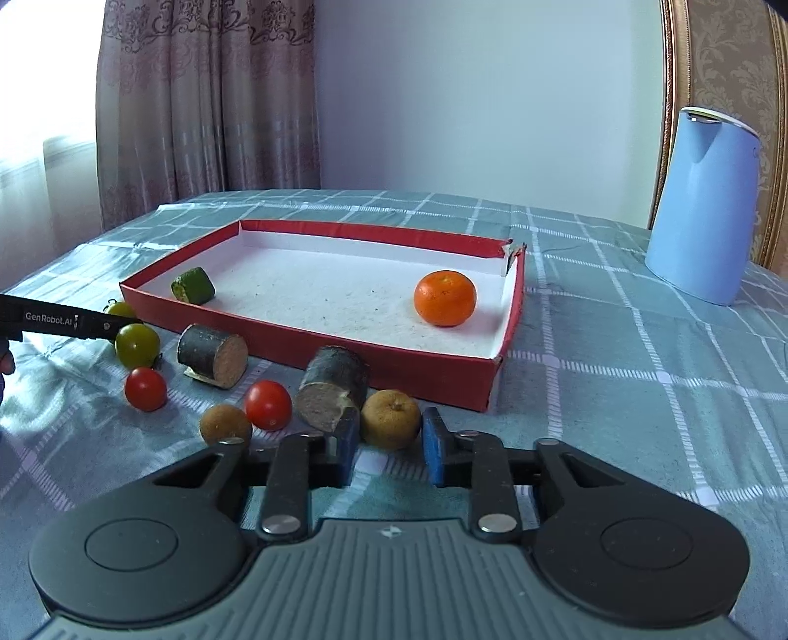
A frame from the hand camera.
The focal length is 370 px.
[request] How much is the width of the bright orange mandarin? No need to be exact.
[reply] 4 centimeters
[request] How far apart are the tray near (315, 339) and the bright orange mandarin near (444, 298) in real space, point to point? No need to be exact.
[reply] 10 centimeters
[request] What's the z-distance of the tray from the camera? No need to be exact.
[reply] 20 centimeters
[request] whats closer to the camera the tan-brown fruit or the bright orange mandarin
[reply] the tan-brown fruit
